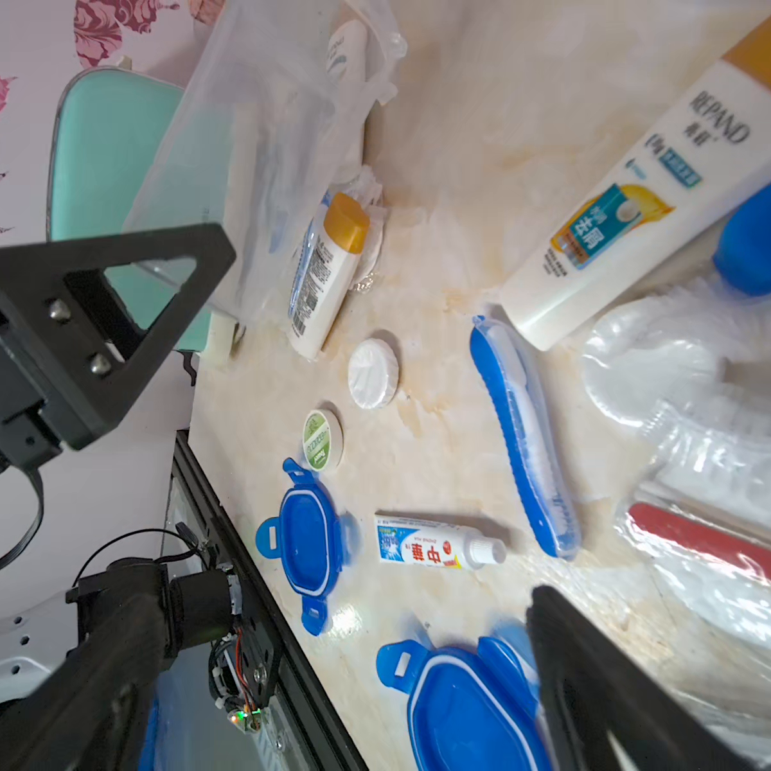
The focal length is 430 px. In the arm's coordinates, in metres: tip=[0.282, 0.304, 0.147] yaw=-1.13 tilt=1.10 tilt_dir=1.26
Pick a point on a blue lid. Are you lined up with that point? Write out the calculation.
Blue lid: at (472, 705)
Where the gripper would land if lowered straight down: (626, 548)
Error right in the picture ≈ -0.082 m
Error up in the picture ≈ -0.084 m
Picture right, in the arm's axes = (cos(yaw), sin(yaw)) = (cos(-1.13), sin(-1.13)) = (0.427, -0.904)
Picture up, in the arm's axes = (-sin(yaw), cos(yaw)) = (0.904, 0.427)
Move = error right × picture right + error up × picture up = -0.082 × (0.427, -0.904) + (-0.084) × (0.904, 0.427) = (-0.111, 0.038) m
Target = tip + move = (0.282, 0.304) + (-0.111, 0.038) = (0.171, 0.342) m
Distance to move = √((-0.111)² + 0.038²) = 0.117 m
Lined up (within 0.02 m)? 0.117 ≥ 0.02, so no
